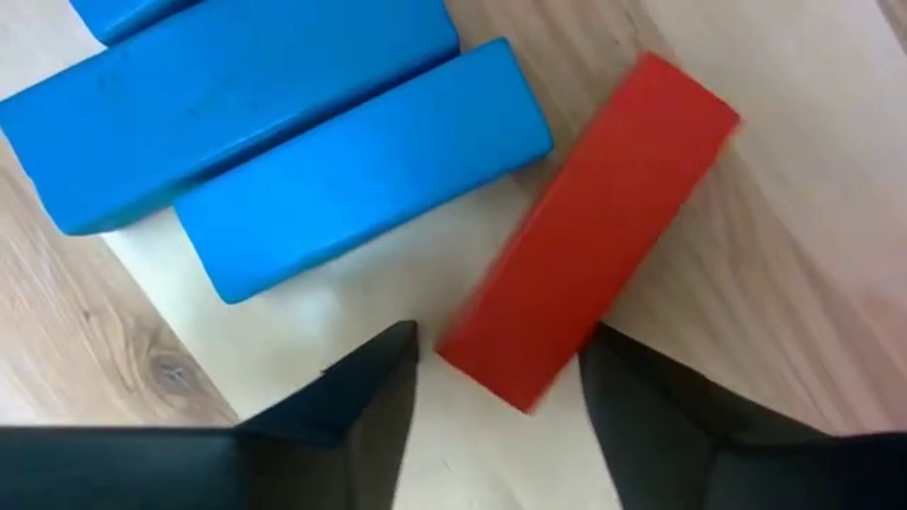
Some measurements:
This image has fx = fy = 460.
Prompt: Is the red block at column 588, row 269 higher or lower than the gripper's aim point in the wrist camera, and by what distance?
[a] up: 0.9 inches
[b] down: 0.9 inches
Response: a

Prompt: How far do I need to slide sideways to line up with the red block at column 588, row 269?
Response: right: 0.6 inches

